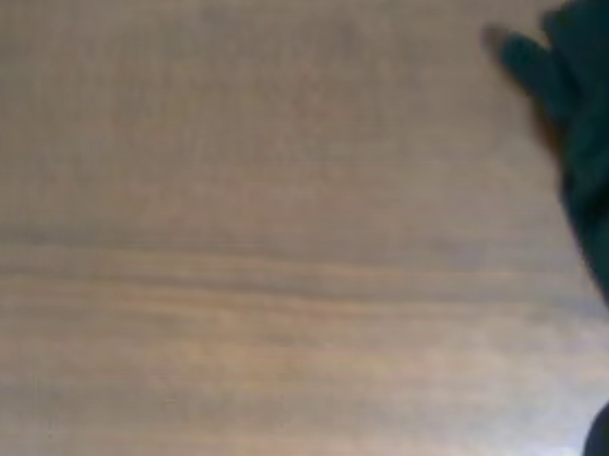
The point at column 75, row 210 — depth?
(A) 83.4 cm
(B) 40.3 cm
(C) 172.5 cm
(D) 19.5 cm
Answer: B
How far is the point at column 27, row 110 from where the picture was taken?
(A) 417.1 cm
(B) 41.0 cm
(C) 88.9 cm
(D) 192.5 cm
Answer: B
camera to the point at column 173, row 361 distance pls
(A) 39.3 cm
(B) 8.4 cm
(C) 23.5 cm
(D) 14.1 cm
Answer: A
How far is the point at column 62, row 230 located from the point at column 75, row 210?
Answer: 1.4 cm
For this image, determine the depth of the point at column 485, row 433.
(A) 63.7 cm
(B) 38.1 cm
Answer: B
Depth estimate for the point at column 158, row 245, please.
(A) 19.1 cm
(B) 9.2 cm
(C) 39.9 cm
Answer: C
